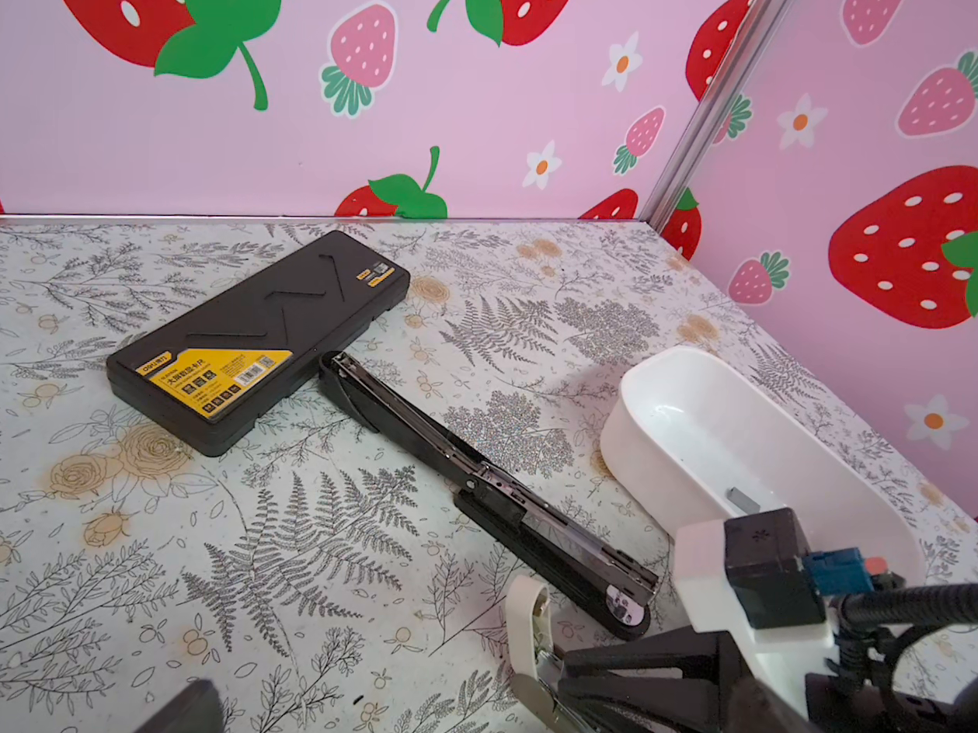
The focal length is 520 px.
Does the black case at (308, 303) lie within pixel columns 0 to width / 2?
yes
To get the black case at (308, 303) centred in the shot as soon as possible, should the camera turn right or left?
left
